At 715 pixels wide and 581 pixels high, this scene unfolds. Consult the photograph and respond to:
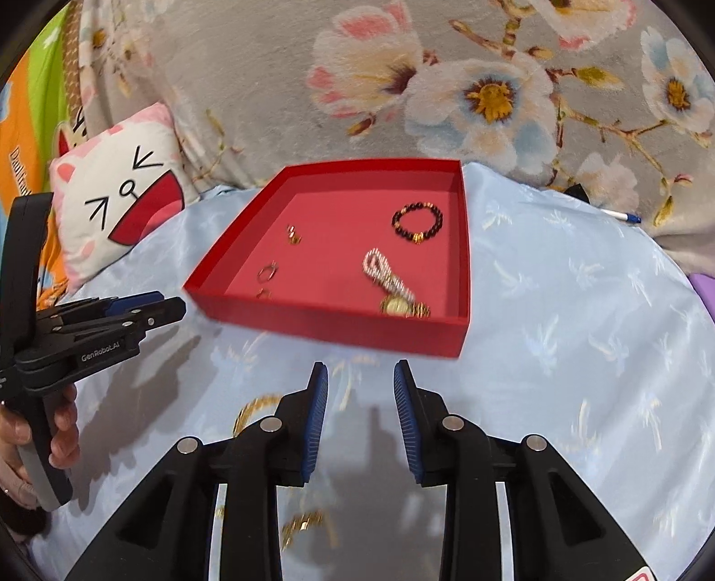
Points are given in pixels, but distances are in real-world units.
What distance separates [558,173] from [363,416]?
42.2 cm

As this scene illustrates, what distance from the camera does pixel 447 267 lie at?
0.252 m

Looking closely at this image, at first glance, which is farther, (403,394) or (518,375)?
(518,375)

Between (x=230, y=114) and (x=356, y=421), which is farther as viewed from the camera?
(x=230, y=114)

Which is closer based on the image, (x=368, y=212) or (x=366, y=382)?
(x=366, y=382)

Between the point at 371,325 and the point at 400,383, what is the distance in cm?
7.7

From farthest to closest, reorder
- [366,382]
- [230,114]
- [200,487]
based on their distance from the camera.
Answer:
[230,114] → [366,382] → [200,487]

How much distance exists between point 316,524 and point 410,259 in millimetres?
232

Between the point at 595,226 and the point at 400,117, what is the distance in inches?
11.93

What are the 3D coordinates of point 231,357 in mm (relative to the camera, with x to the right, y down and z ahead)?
(-107, 56, 216)

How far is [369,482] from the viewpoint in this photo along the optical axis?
0.135m

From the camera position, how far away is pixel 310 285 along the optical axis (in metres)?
0.266

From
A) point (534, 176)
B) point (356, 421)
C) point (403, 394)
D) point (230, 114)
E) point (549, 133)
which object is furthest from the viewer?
point (230, 114)

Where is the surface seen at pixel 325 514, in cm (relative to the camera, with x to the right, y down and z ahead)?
(-1.9, 12.6, 12.0)

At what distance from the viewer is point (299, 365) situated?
205 millimetres

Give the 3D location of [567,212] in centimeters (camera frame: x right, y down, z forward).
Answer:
(26.6, -10.3, 27.5)

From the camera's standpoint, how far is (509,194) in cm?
31.8

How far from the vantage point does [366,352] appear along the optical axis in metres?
0.206

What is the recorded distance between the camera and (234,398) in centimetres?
18.6

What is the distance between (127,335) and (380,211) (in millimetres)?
290

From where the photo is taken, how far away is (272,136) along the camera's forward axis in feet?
1.406

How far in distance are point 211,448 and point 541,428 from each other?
185 millimetres

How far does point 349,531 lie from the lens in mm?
112
